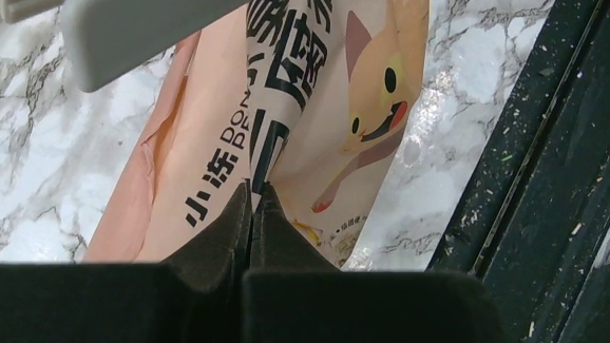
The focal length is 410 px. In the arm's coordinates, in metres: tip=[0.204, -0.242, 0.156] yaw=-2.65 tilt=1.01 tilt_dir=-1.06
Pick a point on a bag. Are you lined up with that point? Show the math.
Bag: at (289, 97)
Going straight down, the gripper lands at: (271, 196)
Offset right in the image ~ 0.011 m
Offset up in the image ~ 0.027 m
Image right, in the arm's axes = (cos(yaw), sin(yaw)) = (cos(-2.65), sin(-2.65)) = (-0.882, -0.472)
Image up, in the arm's axes = (-sin(yaw), cos(yaw)) = (0.472, -0.882)
Move = offset right * image right + offset up * image up = 0.011 * (-0.882, -0.472) + 0.027 * (0.472, -0.882) = (0.003, -0.029) m
Target = tip + move = (0.204, -0.242) + (0.003, -0.029) = (0.207, -0.271) m
Length of the move = sqrt(0.003**2 + (-0.029)**2) = 0.029 m
Lined up (within 0.02 m)? 0.029 >= 0.02, so no
